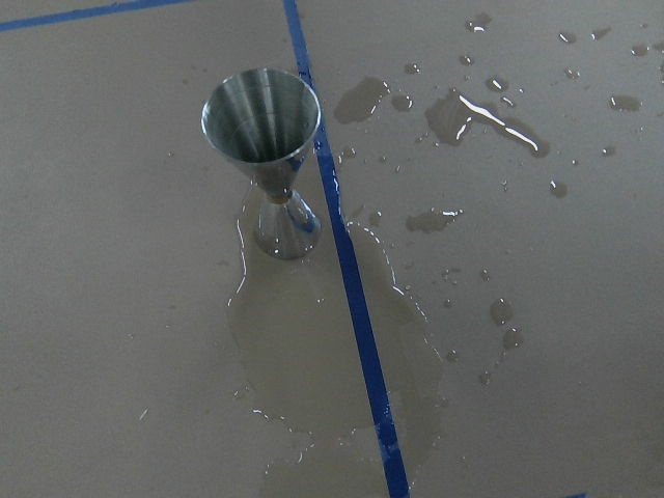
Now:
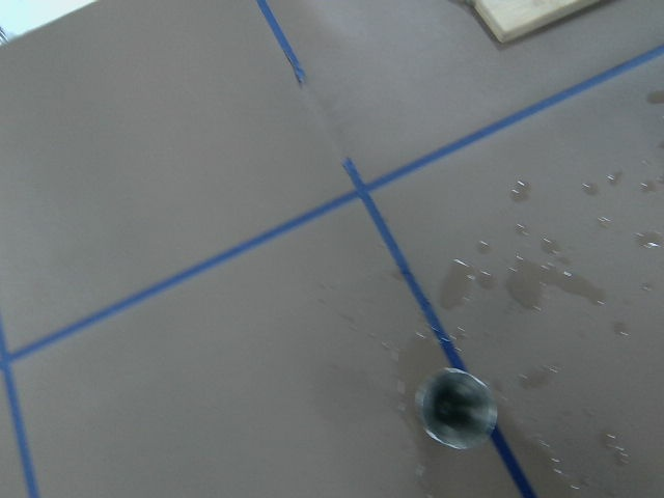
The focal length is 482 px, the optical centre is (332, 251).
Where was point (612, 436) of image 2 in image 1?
[510, 314]
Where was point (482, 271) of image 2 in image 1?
[402, 92]
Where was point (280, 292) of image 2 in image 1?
[143, 61]
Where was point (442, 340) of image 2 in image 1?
[321, 156]
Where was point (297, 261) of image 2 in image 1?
[177, 35]
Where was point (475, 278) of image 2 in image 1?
[390, 98]
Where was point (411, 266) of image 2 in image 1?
[314, 68]
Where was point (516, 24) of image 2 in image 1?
out of view
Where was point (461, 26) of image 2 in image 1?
out of view
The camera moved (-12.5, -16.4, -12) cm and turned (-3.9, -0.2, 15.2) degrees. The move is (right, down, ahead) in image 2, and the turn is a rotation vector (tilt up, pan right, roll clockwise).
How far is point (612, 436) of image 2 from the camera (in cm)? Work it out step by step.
Same point in image 1: (510, 314)
Lens distortion: small
Without the rotation = (510, 314) rotated by (3.9, 0.2, -15.2) degrees = (517, 232)
Disparity in y = 232 - 436 = -204 px
Pixels from centre = 232 - 251 = -19 px
Depth = (focal length × move down - pixels from centre × move ahead) / disparity = (482 × (-16.4) - (-19) × (-12)) / (-204) = (-7904.8 - 228) / (-204) = -8132.8 / (-204) = 39.9 cm
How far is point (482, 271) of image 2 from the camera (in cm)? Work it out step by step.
Same point in image 1: (402, 92)
Lens distortion: small
Without the rotation = (402, 92) rotated by (3.9, 0.2, -15.2) degrees = (356, 41)
Disparity in y = 41 - 271 = -230 px
Pixels from centre = 41 - 251 = -210 px
Depth = (focal length × move down - pixels from centre × move ahead) / disparity = (482 × (-16.4) - (-210) × (-12)) / (-230) = (-7904.8 - 2520) / (-230) = -10424.8 / (-230) = 45.3 cm
